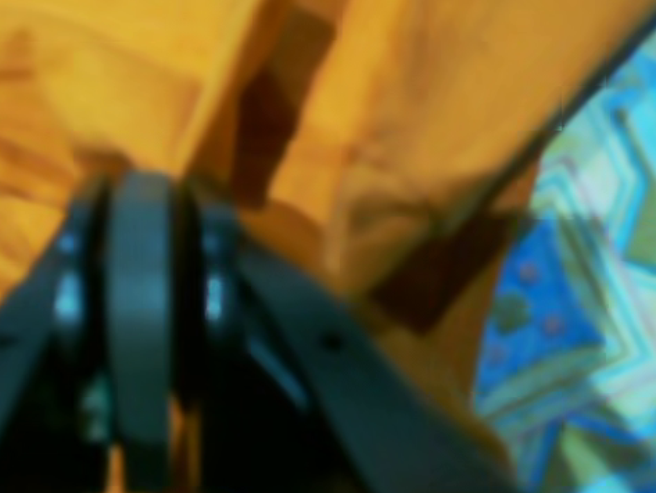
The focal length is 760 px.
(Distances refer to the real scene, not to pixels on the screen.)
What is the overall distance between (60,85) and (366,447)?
108 millimetres

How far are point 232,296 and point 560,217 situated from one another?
11.2 cm

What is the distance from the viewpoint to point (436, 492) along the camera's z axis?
0.214 ft

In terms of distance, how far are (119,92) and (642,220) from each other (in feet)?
0.389

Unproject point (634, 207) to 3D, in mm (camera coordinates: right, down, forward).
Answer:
(66, -8, 187)

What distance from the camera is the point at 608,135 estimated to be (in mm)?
188

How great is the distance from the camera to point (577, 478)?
0.587 ft

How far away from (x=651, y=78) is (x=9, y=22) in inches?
5.60

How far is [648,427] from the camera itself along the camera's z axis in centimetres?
18.2

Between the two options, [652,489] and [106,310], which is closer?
[106,310]

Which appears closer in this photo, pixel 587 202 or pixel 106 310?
pixel 106 310

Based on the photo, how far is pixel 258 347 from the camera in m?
0.088

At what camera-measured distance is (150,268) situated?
9.0 cm

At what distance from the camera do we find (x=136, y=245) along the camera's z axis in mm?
92

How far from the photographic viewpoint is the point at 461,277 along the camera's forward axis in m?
0.178

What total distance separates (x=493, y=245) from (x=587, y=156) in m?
0.030

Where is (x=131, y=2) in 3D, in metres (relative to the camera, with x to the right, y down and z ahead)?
(-0.042, -0.051, 0.156)

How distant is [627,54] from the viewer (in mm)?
191

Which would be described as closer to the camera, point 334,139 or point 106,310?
point 106,310

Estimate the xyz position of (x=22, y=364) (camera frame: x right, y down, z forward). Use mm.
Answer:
(-32, 12, 75)

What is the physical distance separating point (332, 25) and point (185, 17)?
0.100 feet
